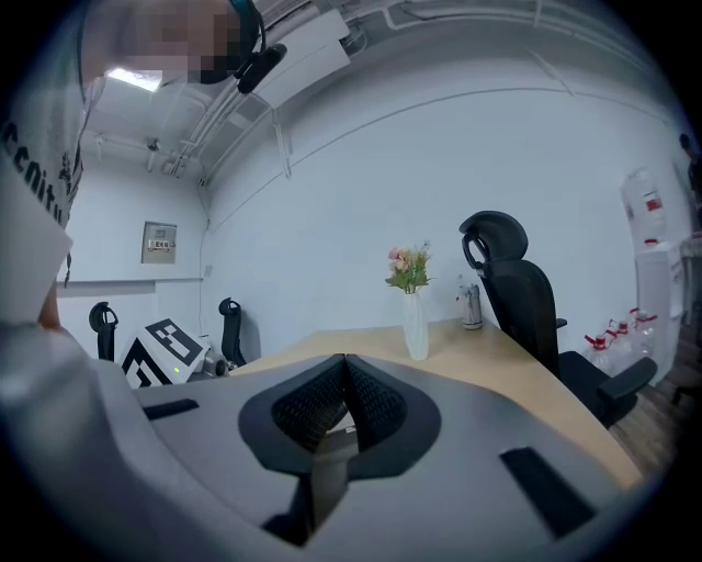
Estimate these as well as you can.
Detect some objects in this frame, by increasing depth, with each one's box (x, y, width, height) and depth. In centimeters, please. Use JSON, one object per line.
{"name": "white vase", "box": [403, 293, 26, 68], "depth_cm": 45.7}
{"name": "pink flower bouquet", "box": [385, 241, 45, 53], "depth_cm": 46.6}
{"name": "black office chair", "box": [218, 297, 29, 70], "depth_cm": 136.6}

